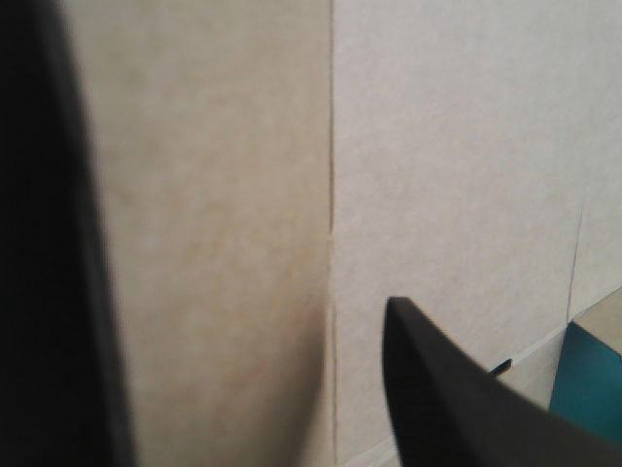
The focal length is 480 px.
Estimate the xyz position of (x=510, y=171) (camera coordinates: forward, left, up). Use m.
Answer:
(0.203, -0.085, 0.016)

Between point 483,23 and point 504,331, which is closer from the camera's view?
point 483,23

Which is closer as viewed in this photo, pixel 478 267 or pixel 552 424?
pixel 552 424

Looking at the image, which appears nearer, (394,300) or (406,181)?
(394,300)

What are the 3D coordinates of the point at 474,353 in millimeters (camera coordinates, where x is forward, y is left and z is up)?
(223, -77, -66)

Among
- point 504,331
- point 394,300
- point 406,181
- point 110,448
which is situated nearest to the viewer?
point 110,448

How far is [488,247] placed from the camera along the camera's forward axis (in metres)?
0.207

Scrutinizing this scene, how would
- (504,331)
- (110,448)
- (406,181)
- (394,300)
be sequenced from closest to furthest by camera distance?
(110,448), (394,300), (406,181), (504,331)

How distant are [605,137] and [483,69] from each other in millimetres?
130

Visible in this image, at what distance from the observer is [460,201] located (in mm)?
184

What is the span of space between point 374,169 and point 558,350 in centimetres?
21.9

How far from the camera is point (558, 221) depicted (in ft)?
0.808

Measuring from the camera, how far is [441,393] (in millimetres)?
76

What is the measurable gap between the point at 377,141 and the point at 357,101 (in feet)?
0.051

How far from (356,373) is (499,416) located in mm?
103

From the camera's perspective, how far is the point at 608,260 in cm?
31.1

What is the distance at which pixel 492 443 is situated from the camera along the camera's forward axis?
62mm

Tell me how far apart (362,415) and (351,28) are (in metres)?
0.133

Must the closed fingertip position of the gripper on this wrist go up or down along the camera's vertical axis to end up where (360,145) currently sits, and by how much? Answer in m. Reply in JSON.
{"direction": "up", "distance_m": 0.050}

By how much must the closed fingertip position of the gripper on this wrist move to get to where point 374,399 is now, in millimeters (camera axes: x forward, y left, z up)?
(60, -24, -39)

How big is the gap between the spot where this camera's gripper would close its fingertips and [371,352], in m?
0.059

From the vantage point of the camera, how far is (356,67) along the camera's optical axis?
0.133 m

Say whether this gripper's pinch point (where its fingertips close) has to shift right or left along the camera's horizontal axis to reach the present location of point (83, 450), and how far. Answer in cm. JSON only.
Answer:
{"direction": "left", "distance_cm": 3.0}

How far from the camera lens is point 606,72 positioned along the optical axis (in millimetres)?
238

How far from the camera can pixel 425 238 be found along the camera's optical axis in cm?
17.5

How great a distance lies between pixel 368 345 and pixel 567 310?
0.579ft

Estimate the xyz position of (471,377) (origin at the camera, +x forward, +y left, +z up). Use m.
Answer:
(0.081, -0.028, -0.028)
